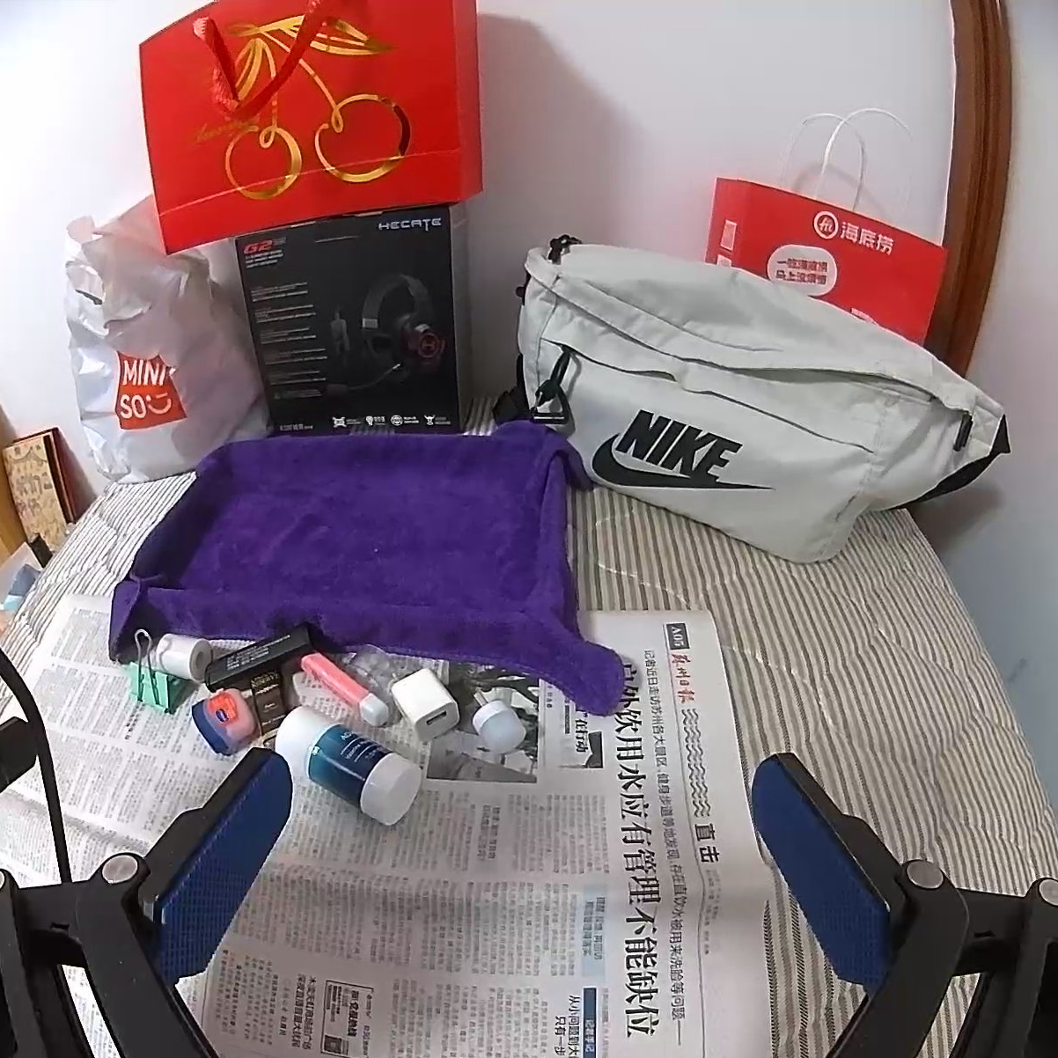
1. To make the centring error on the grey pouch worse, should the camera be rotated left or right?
left
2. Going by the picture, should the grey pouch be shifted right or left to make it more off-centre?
right
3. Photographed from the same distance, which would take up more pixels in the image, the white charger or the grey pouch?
the grey pouch
